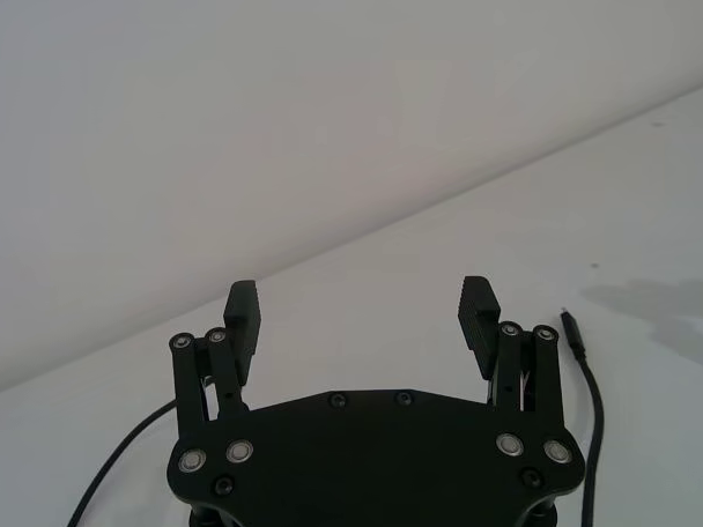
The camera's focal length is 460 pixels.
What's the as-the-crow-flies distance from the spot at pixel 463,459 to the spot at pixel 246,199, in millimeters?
Around 380 millimeters.
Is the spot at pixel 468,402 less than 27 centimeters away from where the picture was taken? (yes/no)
yes
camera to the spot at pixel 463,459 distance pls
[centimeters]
The spot at pixel 463,459 sits about 10.1 centimeters away.
